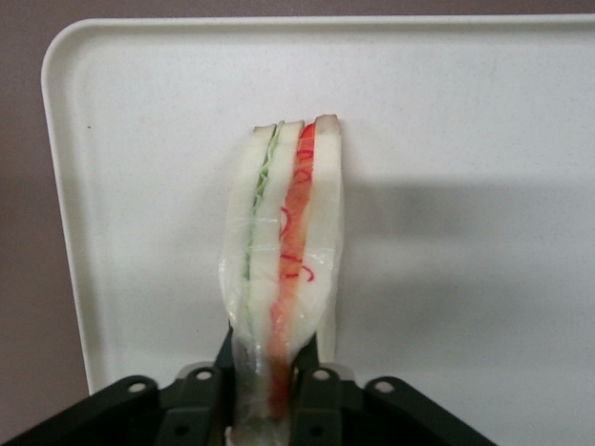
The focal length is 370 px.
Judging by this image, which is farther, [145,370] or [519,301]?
[145,370]

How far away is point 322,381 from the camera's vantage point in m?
0.113

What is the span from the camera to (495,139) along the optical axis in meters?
0.189

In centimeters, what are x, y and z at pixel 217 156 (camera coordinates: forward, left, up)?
(20.7, 4.4, 3.7)

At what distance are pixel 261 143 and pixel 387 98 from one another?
0.070 m

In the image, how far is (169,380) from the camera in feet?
0.808

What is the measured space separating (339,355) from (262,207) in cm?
12.6

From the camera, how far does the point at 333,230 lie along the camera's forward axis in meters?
0.144

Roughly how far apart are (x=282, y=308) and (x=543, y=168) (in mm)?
158

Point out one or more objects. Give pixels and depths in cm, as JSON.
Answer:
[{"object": "cream tray", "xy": [472, 137], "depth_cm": 19.0}, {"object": "sandwich", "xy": [284, 251], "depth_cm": 13.8}]

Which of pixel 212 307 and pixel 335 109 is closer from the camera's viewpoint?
pixel 335 109

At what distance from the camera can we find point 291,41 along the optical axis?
0.617ft

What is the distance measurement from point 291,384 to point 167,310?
0.135 meters

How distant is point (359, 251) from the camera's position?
0.211 metres

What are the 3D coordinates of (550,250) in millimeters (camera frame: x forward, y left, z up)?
(200, -139, -15)

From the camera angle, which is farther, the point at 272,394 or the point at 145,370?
the point at 145,370

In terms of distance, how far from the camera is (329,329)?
205mm

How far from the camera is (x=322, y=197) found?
15.0 cm
